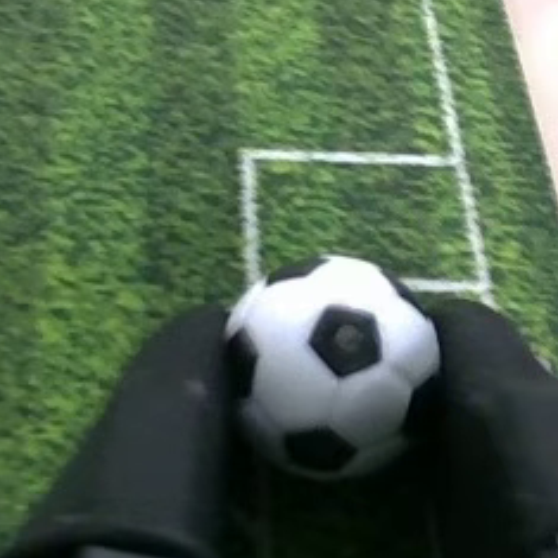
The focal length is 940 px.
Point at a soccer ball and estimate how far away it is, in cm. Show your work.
Pixel: (333, 345)
Edge pixels: (318, 260), (354, 476)
Size in pixels = √((354 - 318)² + (476 - 260)²) = 219 px
Real size ≈ 2.1 cm
Depth = focal length · real size / size in pixels = 940 · 2.1 / 219 = 9.0 cm
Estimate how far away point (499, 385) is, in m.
0.076
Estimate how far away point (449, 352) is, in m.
0.085
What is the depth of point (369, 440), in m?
0.084
